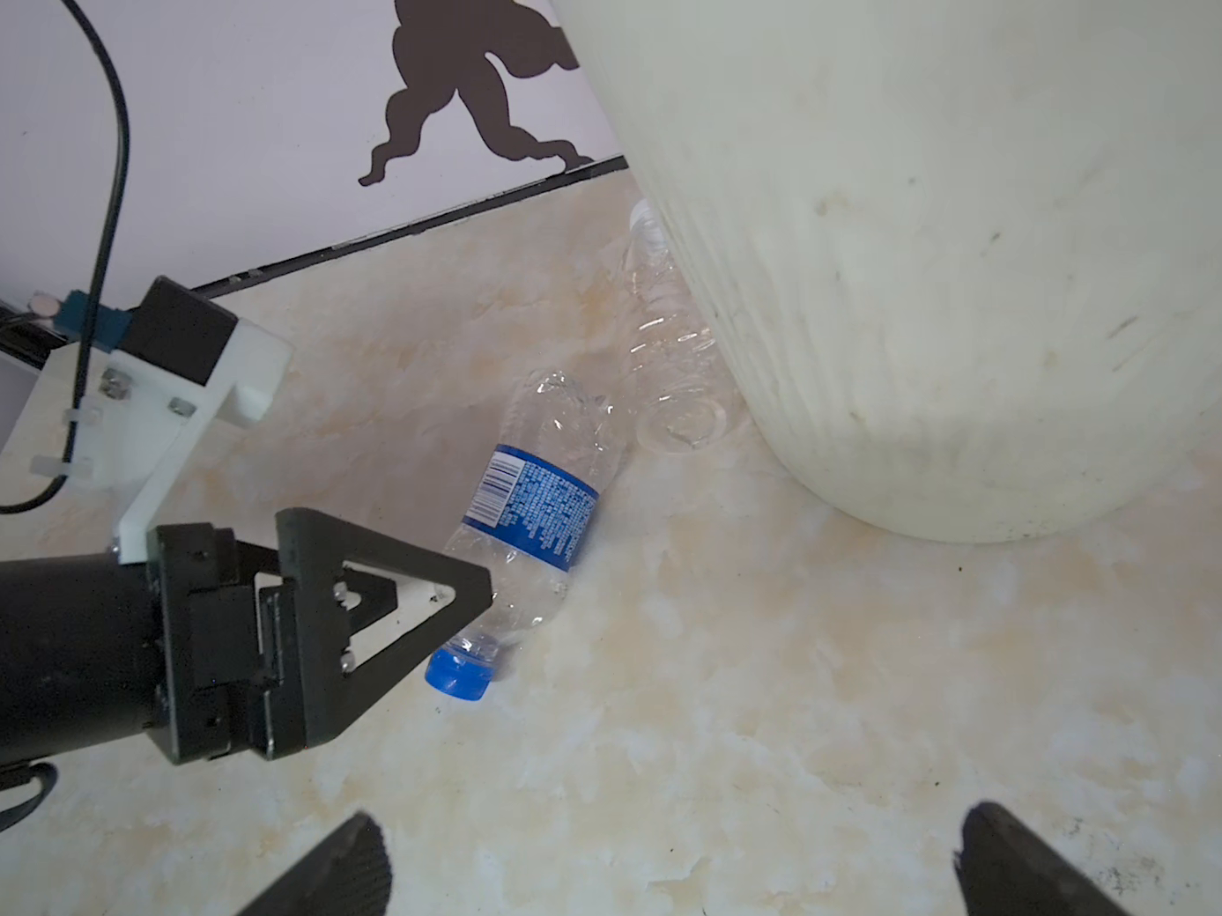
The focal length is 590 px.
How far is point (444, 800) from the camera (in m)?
0.296
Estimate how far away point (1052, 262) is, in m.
0.107
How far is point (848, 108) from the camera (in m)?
0.092
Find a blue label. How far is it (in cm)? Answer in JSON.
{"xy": [534, 504], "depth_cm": 28.2}
